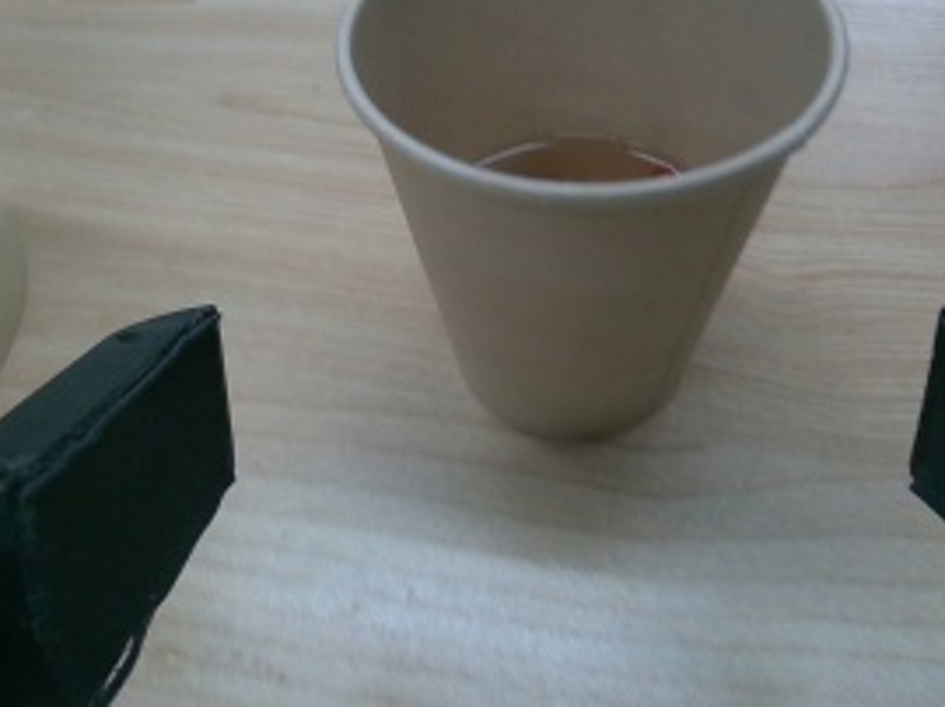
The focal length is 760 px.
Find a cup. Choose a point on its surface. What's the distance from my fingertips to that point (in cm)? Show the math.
Where the fingertips would meet: at (565, 344), depth ≈ 11.2 cm
Cup: at (614, 22), depth ≈ 14.7 cm
Ahead = object depth − fingertip depth = 14.7 − 11.2 = 3.5 cm
Right of the fingertips ≈ 1.2 cm
Down from the fingertips ≈ -6.0 cm
Straight-line distance = √(ahead² + right² + down²) = √(3.5² + 1.2² + (-6.0)²) = 7.0 cm
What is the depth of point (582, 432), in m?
0.155
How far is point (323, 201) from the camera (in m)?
0.206
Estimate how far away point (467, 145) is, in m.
0.156
